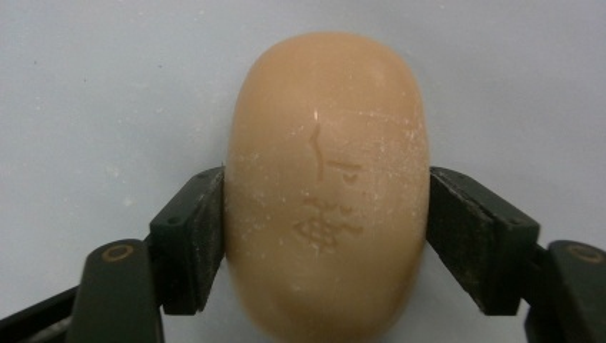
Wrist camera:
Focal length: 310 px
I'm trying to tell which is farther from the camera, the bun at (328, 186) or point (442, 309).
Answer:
point (442, 309)
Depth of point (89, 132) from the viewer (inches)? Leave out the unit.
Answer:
4.1
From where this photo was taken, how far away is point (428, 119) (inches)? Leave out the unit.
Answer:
4.2
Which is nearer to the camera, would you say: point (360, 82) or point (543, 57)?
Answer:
point (360, 82)
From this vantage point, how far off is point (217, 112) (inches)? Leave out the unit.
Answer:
4.1
